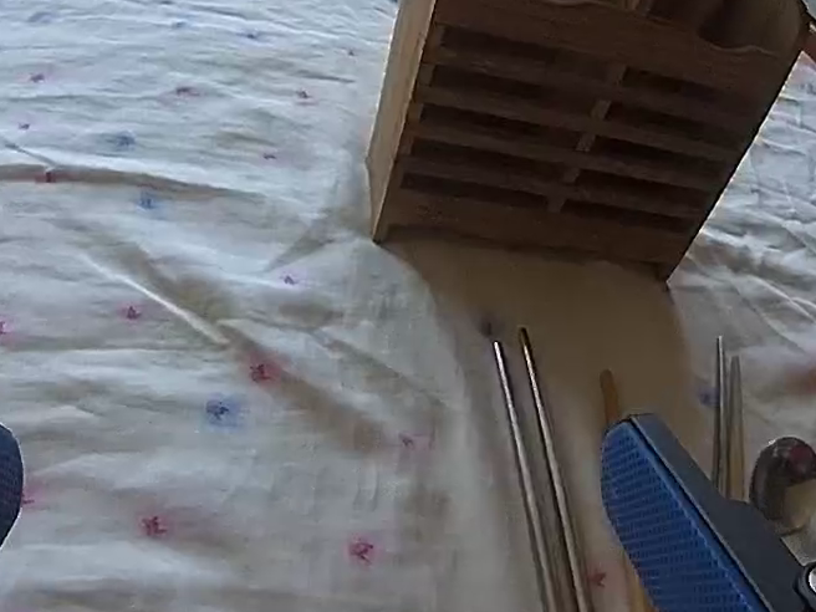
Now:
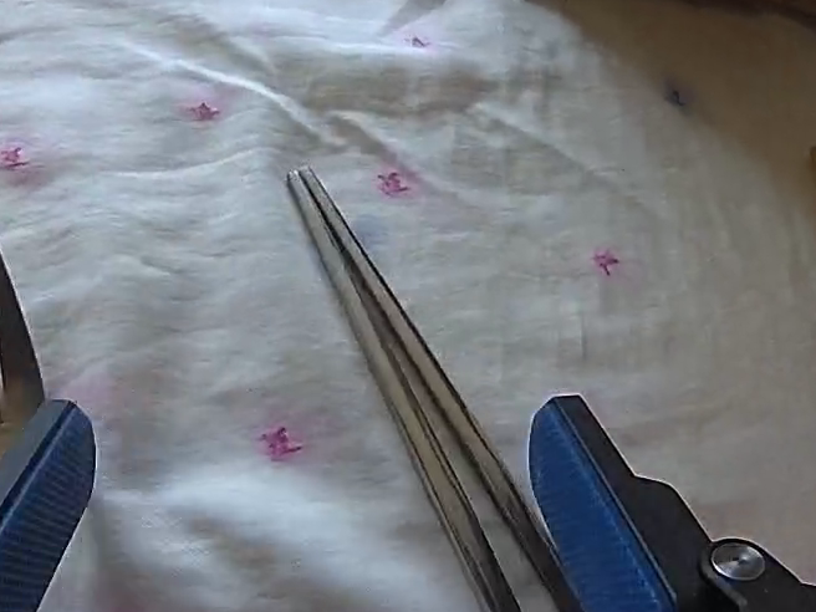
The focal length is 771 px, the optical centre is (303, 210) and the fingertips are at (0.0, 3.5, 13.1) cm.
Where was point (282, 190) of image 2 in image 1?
[179, 372]
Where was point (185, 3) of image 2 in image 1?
[130, 233]
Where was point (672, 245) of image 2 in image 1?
[460, 433]
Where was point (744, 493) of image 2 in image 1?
[484, 611]
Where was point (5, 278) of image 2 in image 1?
out of view
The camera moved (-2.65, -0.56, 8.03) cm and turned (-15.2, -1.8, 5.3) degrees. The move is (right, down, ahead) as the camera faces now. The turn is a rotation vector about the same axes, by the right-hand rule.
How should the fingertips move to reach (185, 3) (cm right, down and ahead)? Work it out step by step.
Match in image 1: (130, 233)
Lens distortion: small
With the camera's turn undone = (130, 233) rotated by (15.2, 1.8, -5.3) degrees = (145, 41)
Shift in x = 145 − 185 = -40 px
Pixels from centre = 145 − 303 = -158 px
Depth = (focal length × move right − pixels from centre × move ahead) / shift = (771 × (-2.65) − (-158) × 8.03) / (-40) = (-2043.15 − (-1268.74)) / (-40) = -774.41 / (-40) = 19.4 cm
Right of the camera ≈ -3.0 cm
Down from the camera ≈ -5.4 cm
From the fingertips = (right, down, depth) − fingertips = (-3.0, -5.4, 19.4) − (0.0, 3.5, 13.1) = (-3.0, -8.9, 6.3) cm
Between the fingers? no
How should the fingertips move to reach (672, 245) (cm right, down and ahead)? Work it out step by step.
Match in image 1: (460, 433)
Lens distortion: too large to triangulate
Depth ≈ 16.7 cm
Right of the camera ≈ 8.7 cm
Down from the camera ≈ 0.8 cm
From the fingertips = (right, down, depth) − fingertips = (8.7, 0.8, 16.7) − (0.0, 3.5, 13.1) = (8.7, -2.7, 3.6) cm
Between the fingers? no
